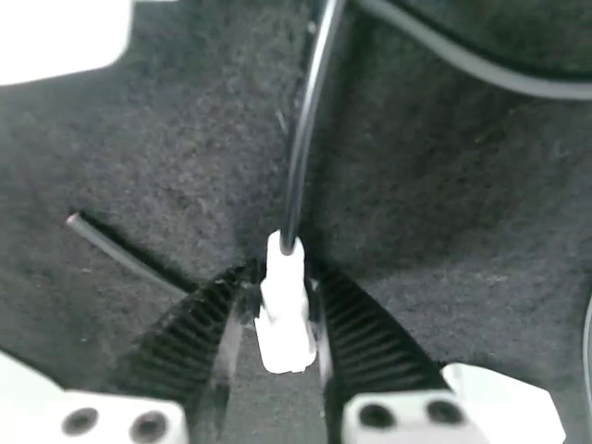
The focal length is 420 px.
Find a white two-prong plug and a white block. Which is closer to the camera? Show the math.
White two-prong plug: at (285, 319), depth: about 11.7 cm
White block: at (55, 36), depth: about 5.3 cm
Depths: 5.3 < 11.7
Closer: white block
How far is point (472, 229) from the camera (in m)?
0.108
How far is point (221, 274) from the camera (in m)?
0.119
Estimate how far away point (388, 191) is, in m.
0.100
